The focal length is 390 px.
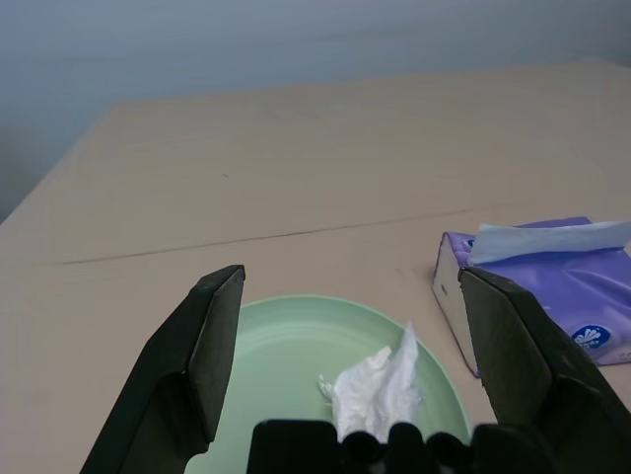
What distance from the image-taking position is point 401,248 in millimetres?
373

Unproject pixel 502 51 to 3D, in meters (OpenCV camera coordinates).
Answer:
(0.577, -0.578, 1.198)

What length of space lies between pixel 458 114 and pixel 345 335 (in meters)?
0.54

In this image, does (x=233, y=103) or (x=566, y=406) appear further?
(x=233, y=103)

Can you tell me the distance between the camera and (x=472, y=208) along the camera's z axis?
424mm

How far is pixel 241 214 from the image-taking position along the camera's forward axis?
0.44 m

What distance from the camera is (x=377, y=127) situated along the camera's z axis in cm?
63.4

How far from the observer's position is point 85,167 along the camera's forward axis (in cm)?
57.0

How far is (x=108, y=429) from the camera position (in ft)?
0.21

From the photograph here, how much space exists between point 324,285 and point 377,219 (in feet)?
0.38

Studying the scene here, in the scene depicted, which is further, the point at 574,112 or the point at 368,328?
the point at 574,112

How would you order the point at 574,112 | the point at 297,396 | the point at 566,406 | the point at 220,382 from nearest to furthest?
1. the point at 566,406
2. the point at 220,382
3. the point at 297,396
4. the point at 574,112

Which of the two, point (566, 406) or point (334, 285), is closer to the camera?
point (566, 406)

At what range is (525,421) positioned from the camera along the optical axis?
0.260 ft

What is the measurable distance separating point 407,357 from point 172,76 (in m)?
1.11

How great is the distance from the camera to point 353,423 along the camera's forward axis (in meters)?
0.18

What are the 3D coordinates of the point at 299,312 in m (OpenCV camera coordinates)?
(-0.013, 0.054, 0.280)

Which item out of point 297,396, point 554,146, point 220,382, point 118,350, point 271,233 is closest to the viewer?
point 220,382

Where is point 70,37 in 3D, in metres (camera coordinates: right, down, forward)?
(-0.631, -0.515, 0.985)

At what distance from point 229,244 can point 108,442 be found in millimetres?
338

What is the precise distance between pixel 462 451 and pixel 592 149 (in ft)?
2.01

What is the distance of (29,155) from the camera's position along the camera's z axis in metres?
1.20

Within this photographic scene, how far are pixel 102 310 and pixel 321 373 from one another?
0.20 m
